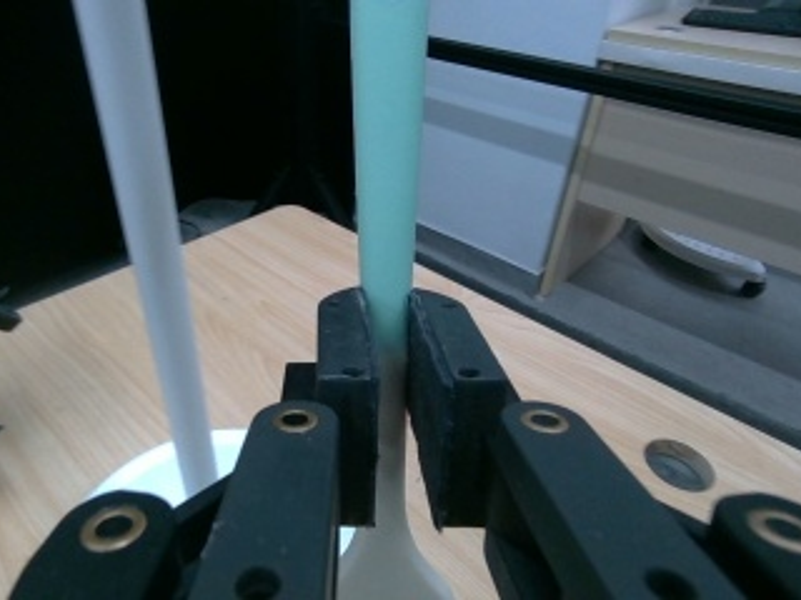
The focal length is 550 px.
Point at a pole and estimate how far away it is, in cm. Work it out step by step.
Location: (141, 213)
Endpoints: (125, 249), (182, 237)
Size in the image = √((182 − 125)² + (249 − 237)²) = 58 px
Actual size ≈ 2.1 cm
Depth = focal length × actual size / size in the image = 550 × 2.1 / 58 = 19.9 cm
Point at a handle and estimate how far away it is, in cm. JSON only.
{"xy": [389, 151], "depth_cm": 8.5}
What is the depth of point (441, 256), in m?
1.824
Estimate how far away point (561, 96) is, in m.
1.357
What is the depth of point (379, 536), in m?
0.126
